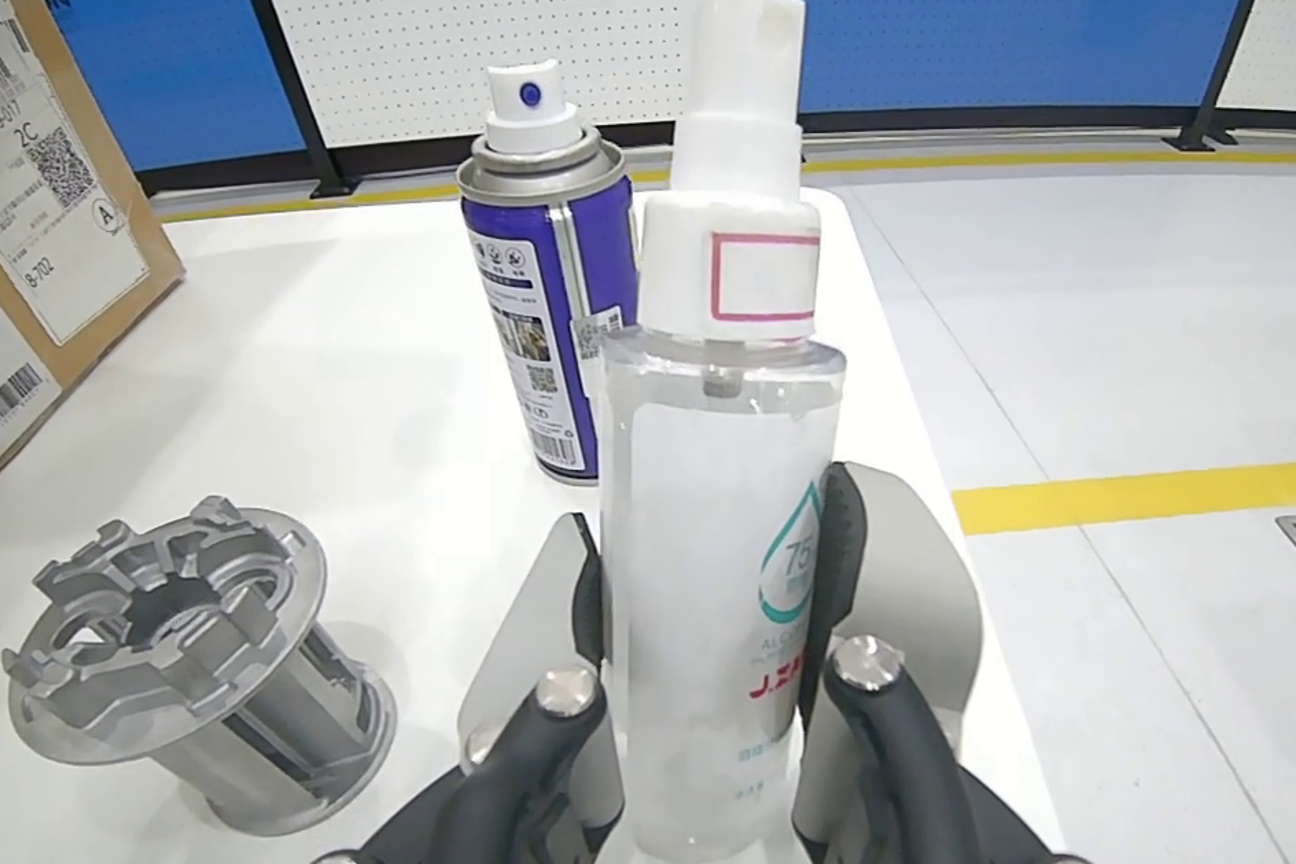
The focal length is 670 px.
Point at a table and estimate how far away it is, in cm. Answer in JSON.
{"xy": [286, 356], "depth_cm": 26.8}
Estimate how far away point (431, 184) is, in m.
2.037
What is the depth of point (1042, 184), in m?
1.859
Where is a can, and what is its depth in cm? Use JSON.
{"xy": [547, 315], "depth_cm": 17.7}
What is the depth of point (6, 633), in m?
0.179
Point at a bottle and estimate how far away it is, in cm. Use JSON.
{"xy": [720, 399], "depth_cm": 8.6}
